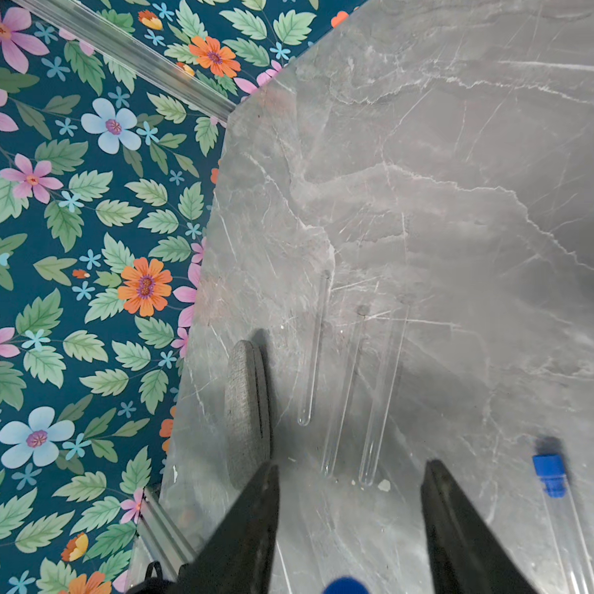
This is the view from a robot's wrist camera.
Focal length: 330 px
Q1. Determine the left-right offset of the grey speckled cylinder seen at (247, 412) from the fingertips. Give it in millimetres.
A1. left by 110

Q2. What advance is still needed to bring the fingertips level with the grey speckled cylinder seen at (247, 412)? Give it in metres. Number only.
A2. 0.222

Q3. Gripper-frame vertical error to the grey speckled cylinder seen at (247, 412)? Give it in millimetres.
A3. down by 204

